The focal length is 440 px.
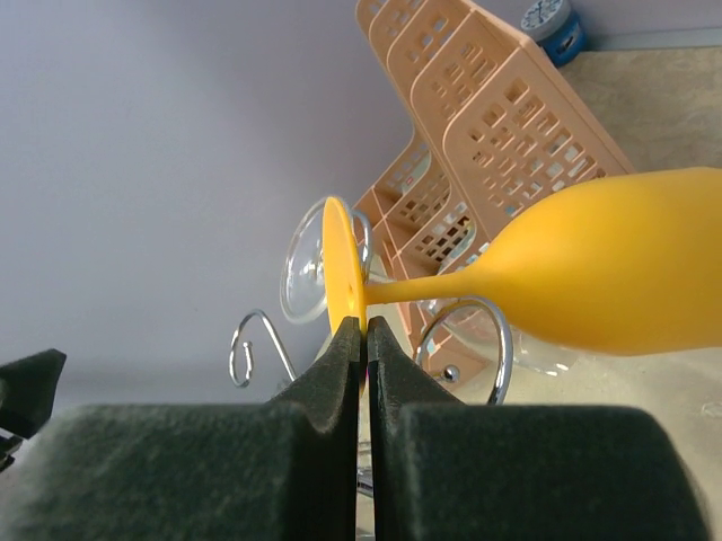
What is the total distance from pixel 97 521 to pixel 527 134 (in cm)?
34.0

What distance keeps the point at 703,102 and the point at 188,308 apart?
2.469ft

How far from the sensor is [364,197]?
71.2 cm

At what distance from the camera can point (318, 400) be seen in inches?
3.11

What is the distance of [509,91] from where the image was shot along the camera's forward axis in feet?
0.963

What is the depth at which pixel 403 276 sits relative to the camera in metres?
0.618

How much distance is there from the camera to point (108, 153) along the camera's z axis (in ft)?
2.010

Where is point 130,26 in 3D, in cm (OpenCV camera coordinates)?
(-30.6, -32.1, 56.2)

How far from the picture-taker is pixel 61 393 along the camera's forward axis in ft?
2.394

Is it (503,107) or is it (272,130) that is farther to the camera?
(272,130)

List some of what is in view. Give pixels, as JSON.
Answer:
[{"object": "yellow plastic wine glass", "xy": [609, 271]}]

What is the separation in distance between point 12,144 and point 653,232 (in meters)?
0.717

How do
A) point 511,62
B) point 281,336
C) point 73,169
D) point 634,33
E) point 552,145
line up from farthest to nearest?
point 281,336 → point 73,169 → point 634,33 → point 552,145 → point 511,62

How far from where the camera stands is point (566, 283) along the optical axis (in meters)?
0.142

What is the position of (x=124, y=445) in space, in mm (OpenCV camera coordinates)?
(-18, 13, 33)

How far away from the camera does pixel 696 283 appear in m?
0.131

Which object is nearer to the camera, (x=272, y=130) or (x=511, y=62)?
(x=511, y=62)

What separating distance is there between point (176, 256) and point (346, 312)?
619 millimetres
